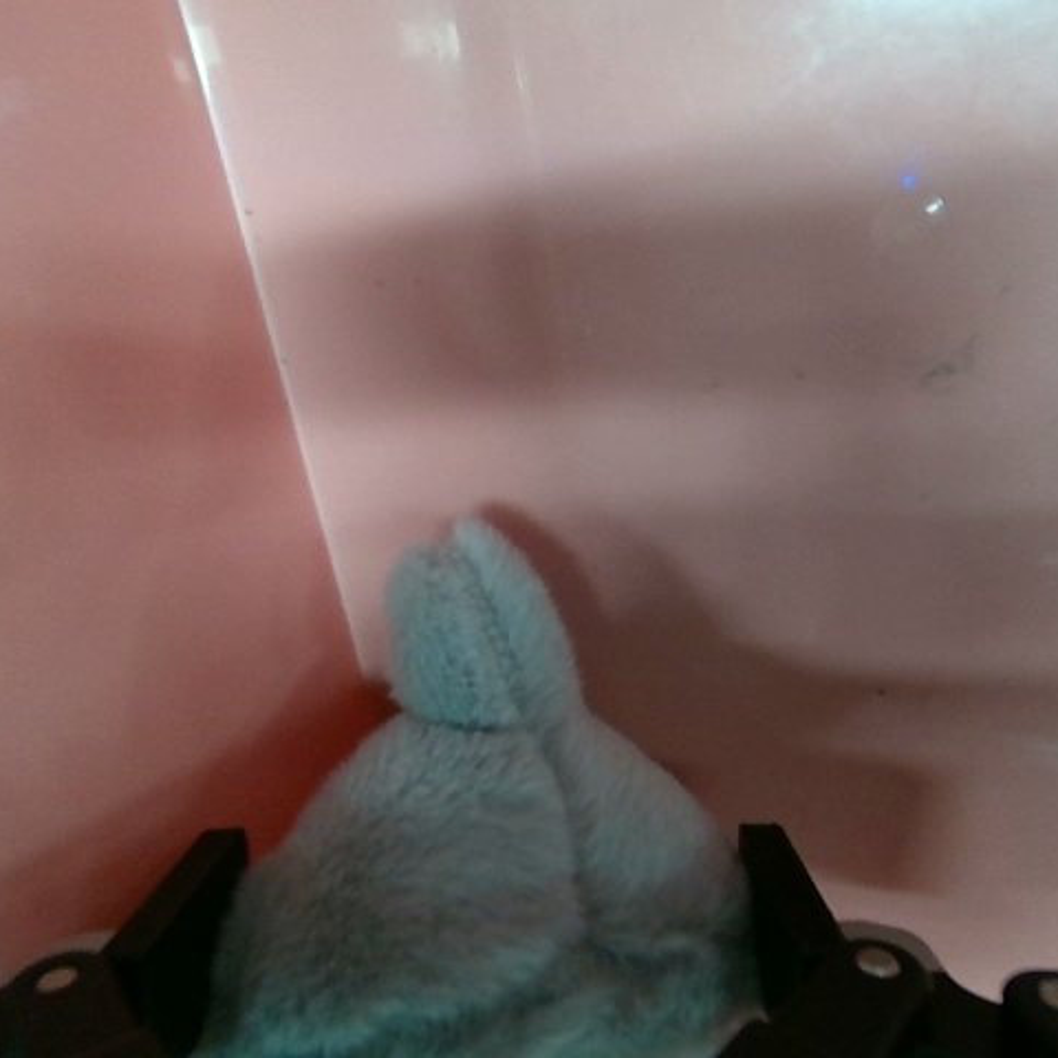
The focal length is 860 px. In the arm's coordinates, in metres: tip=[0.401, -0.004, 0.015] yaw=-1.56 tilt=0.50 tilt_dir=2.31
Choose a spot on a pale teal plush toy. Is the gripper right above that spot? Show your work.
Pale teal plush toy: pixel (497, 887)
Spot straight below the gripper: (532, 777)
Error right in the picture ~ 0.015 m, after correcting for the viewing angle (in raw pixels, the point is left of the landing spot)
Error up in the picture ~ 0.026 m, after correcting for the viewing angle (in raw pixels, the point is below the landing spot)
Picture right, in the arm's axes = (cos(yaw), sin(yaw)) = (cos(-1.56), sin(-1.56)) = (0.011, -1.000)
Picture up, in the arm's axes = (-sin(yaw), cos(yaw)) = (1.000, 0.011)
Move = error right * picture right + error up * picture up = 0.015 * (0.011, -1.000) + 0.026 * (1.000, 0.011) = (0.026, -0.015) m
Target = tip + move = (0.401, -0.004) + (0.026, -0.015) = (0.427, -0.019) m
Distance to move = sqrt(0.026**2 + (-0.015)**2) = 0.030 m
Lined up (within 0.02 m)? 0.030 >= 0.02, so no
